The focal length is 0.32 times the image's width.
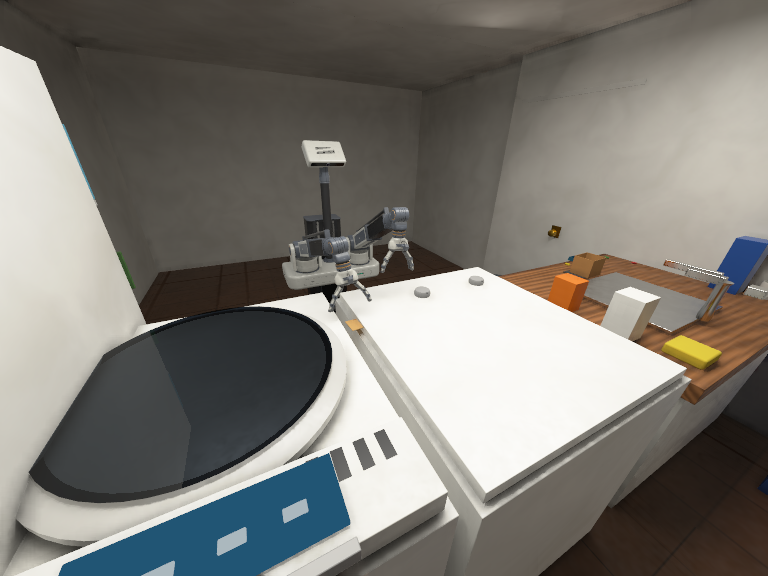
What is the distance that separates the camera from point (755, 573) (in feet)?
4.10

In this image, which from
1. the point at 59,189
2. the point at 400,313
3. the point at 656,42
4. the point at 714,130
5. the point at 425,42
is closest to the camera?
the point at 59,189

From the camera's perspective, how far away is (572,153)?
2.64 metres

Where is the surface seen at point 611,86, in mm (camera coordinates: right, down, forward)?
(1878, -1663, 2287)

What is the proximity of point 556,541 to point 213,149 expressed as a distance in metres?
5.03

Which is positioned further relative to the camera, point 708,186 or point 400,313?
point 708,186

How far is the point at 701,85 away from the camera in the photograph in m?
1.86

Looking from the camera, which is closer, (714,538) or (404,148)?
(714,538)

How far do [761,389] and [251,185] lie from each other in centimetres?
558.7

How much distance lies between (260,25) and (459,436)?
3318mm

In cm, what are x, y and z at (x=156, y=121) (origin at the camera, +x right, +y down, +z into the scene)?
(-286.4, -209.6, 348.9)

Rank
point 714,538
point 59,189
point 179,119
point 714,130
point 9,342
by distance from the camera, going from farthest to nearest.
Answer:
point 179,119 > point 714,130 > point 714,538 > point 59,189 > point 9,342

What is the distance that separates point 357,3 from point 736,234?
302.6cm

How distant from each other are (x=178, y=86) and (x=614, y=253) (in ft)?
17.08

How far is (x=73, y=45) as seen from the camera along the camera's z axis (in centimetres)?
290.7

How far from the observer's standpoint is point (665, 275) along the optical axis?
204.5cm

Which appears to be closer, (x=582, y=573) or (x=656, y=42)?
(x=582, y=573)

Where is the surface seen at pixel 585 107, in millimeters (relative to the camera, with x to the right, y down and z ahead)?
(1806, -1617, 2483)

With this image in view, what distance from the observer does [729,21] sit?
5.627ft

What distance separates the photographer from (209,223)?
4177 mm

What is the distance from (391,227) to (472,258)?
329.5 cm

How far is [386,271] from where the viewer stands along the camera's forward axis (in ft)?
14.25

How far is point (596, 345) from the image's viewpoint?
1.04 meters
